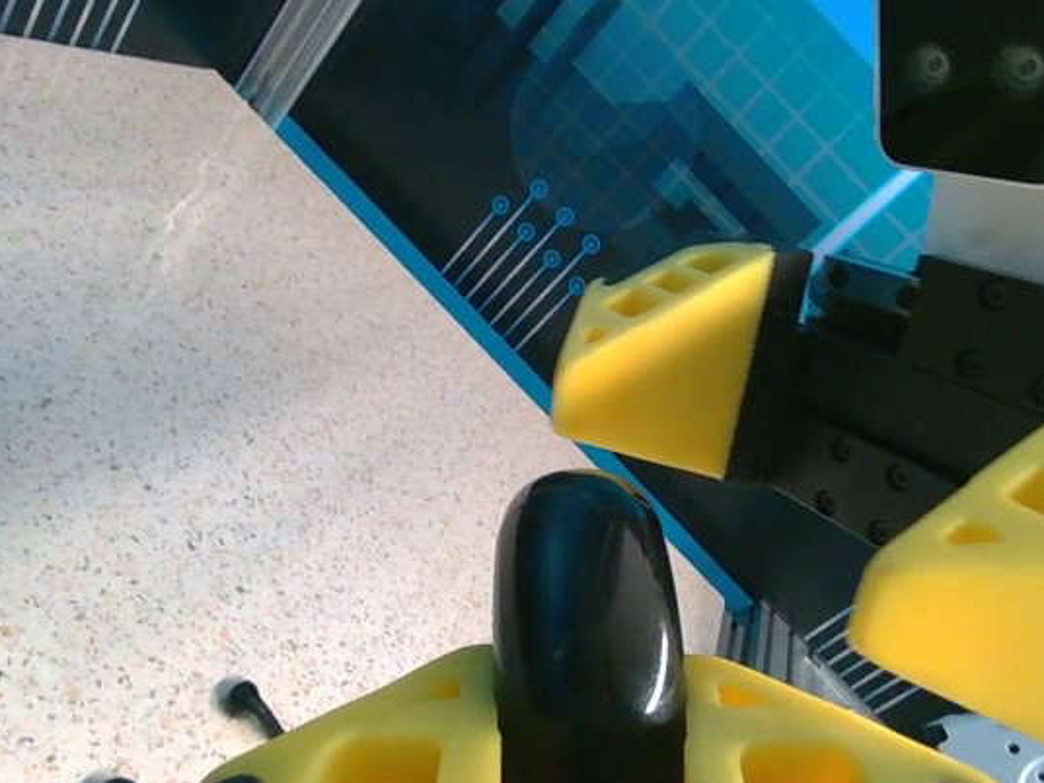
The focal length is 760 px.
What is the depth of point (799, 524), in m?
0.755
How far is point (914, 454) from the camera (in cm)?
17.1
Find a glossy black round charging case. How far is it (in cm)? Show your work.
Location: (589, 676)
Opposite edges: (495, 674), (682, 674)
Apparent span = 682 − 495 = 187 px
Actual span ≈ 1.9 cm
Distance from the camera = focal length × actual span ÷ apparent span = 760 × 1.9 ÷ 187 = 7.7 cm
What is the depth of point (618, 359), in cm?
15.3
